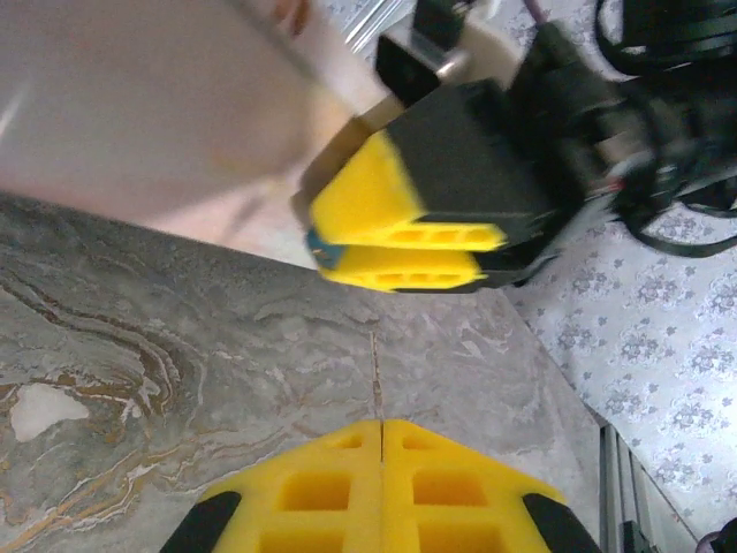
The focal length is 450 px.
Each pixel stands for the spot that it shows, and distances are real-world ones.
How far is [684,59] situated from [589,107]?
0.078 meters

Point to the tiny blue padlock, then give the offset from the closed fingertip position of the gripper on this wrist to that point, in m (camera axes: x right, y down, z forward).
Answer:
(321, 249), offset (-0.021, -0.045, 0.077)

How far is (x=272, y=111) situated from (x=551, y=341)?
0.652 m

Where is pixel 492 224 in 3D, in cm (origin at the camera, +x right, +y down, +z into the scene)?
(3.9, -1.8, 14.9)

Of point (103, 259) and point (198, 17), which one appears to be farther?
point (103, 259)

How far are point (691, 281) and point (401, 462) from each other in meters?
0.683

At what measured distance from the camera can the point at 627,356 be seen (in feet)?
2.138

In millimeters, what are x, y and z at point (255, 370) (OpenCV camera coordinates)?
(-59, 46, 223)

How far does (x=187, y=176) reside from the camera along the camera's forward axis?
0.134 metres

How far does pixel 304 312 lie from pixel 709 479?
0.670 meters

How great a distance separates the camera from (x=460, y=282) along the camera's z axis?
0.192 m

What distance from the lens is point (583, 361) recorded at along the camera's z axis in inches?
26.72

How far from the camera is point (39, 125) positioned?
3.97 inches

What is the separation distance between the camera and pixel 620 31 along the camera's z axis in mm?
189

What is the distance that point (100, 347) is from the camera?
172mm

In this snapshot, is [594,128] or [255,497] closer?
[255,497]

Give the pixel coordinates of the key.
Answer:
[375,376]

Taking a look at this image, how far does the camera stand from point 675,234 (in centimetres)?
60.6

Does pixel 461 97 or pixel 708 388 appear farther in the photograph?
pixel 708 388
